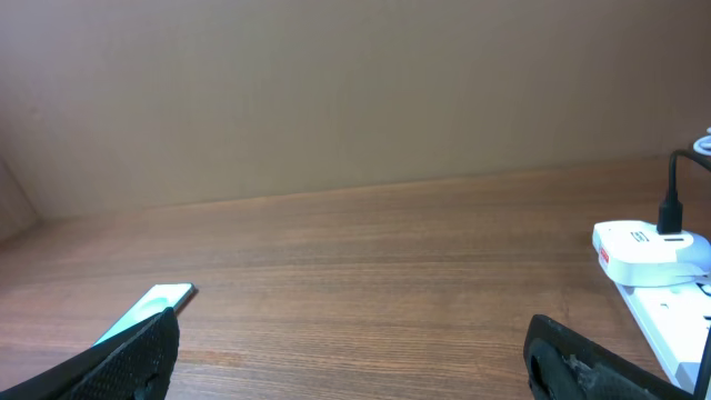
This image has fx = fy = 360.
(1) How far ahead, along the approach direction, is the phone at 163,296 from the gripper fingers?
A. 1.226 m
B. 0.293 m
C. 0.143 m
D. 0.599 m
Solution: B.
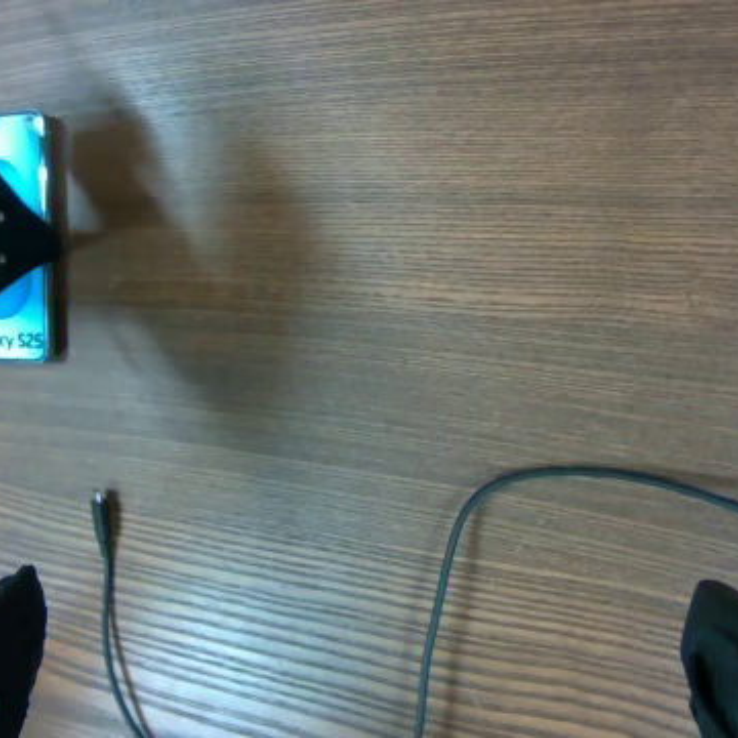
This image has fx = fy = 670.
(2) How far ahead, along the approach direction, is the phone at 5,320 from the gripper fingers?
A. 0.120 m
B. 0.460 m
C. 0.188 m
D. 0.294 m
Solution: D.
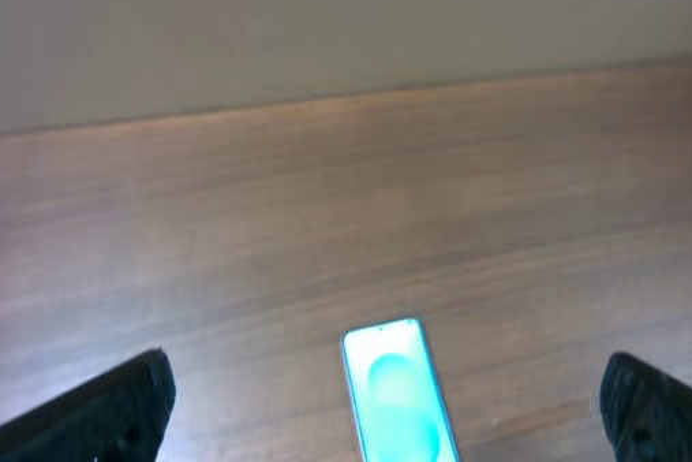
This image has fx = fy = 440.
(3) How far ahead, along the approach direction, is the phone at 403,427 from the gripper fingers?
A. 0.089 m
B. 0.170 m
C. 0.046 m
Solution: B.
